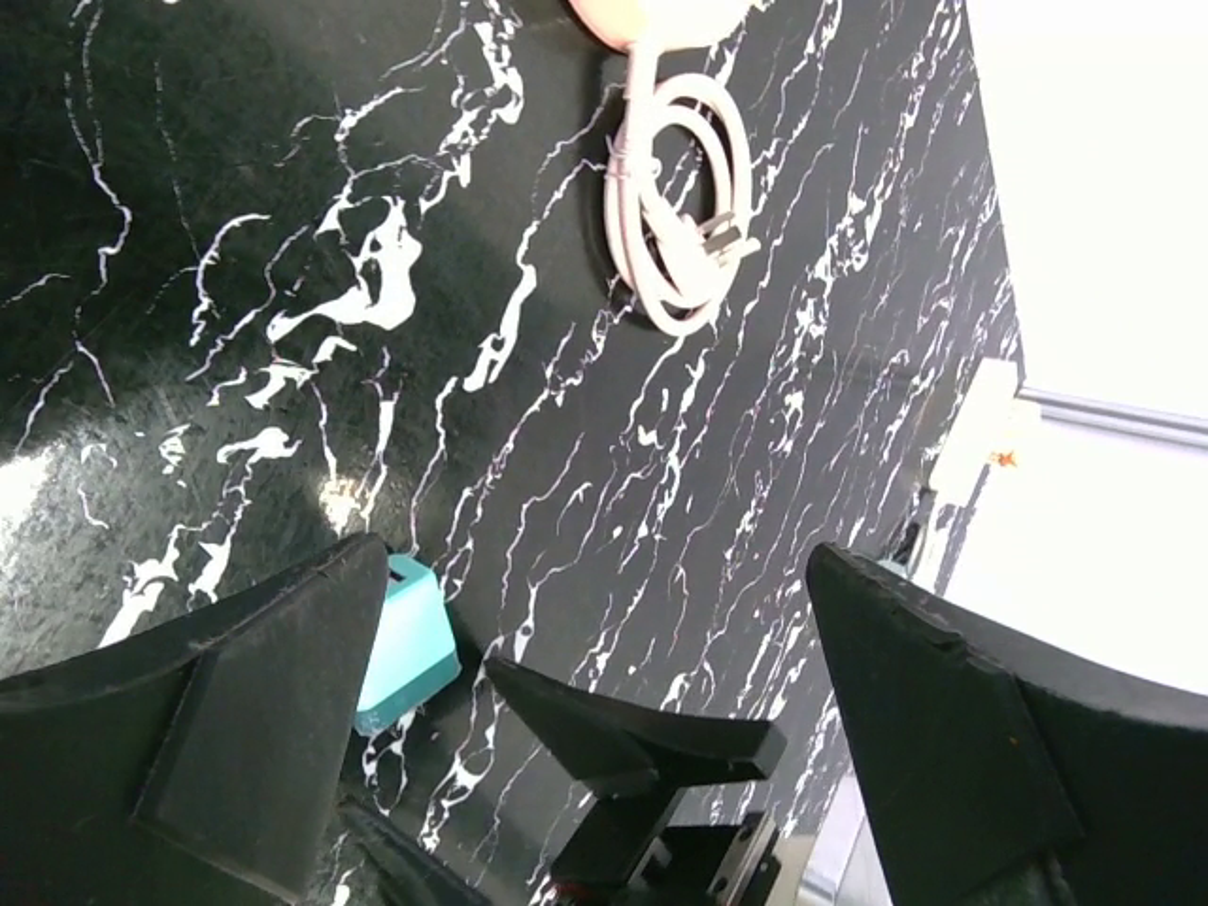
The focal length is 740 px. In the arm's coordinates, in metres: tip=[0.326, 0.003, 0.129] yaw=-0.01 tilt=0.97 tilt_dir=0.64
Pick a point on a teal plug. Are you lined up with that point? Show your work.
Teal plug: pixel (412, 661)
Going straight down, the gripper lands at: (303, 433)
Error right in the image ≈ 0.014 m
Error up in the image ≈ -0.077 m
Image right, in the arm's axes = (cos(yaw), sin(yaw)) = (cos(-0.01), sin(-0.01)) = (1.000, -0.010)
Image up, in the arm's axes = (-sin(yaw), cos(yaw)) = (0.010, 1.000)
Move = error right · image right + error up · image up = 0.014 · (1.000, -0.010) + (-0.077) · (0.010, 1.000) = (0.013, -0.077) m
New position = tip + move = (0.326, 0.003) + (0.013, -0.077) = (0.339, -0.074) m
Length of the move = √(0.013² + (-0.077)²) = 0.078 m
Lined up (within 0.02 m)? 0.078 ≥ 0.02, so no
